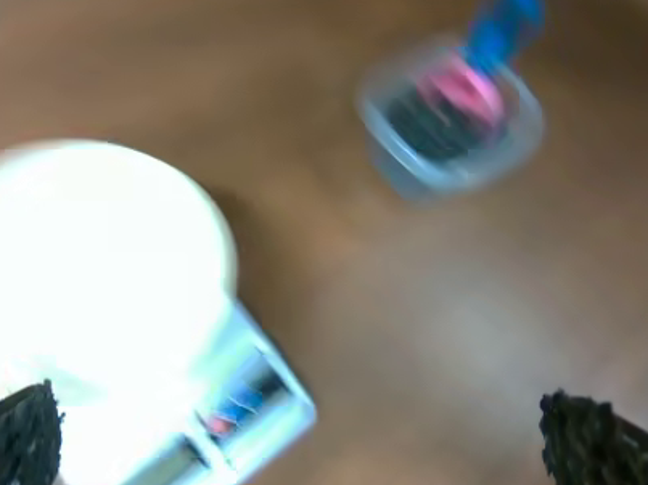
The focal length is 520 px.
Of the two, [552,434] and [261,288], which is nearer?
[552,434]

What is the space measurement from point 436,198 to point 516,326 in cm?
13.8

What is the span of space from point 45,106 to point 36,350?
245mm

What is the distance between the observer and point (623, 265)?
0.52 metres

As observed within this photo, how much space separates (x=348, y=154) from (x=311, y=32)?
0.527 feet

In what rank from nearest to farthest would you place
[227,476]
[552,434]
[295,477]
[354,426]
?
[552,434] → [227,476] → [295,477] → [354,426]

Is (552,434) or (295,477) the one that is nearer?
(552,434)

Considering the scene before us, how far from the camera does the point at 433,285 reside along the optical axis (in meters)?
0.46

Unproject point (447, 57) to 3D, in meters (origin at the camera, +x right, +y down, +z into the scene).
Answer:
(0.116, -0.175, 0.490)

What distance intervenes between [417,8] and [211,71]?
0.27 meters

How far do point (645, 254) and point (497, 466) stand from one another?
0.911 ft

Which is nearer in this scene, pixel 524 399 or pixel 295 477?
pixel 295 477

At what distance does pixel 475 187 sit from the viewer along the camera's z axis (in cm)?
51.7

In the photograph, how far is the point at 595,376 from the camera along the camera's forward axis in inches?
17.94

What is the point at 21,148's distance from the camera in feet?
1.42

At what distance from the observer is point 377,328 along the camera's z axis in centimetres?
43.1

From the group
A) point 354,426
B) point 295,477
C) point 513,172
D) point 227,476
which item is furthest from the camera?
point 513,172

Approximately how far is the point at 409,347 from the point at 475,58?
0.872 ft

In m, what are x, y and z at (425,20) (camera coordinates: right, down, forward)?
(0.119, -0.262, 0.611)

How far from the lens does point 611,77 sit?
2.098 feet

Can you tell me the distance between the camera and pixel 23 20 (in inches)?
19.25

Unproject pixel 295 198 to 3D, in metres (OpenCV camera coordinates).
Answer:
(-0.026, -0.040, 0.467)

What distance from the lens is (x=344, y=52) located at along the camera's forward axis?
1.839 ft
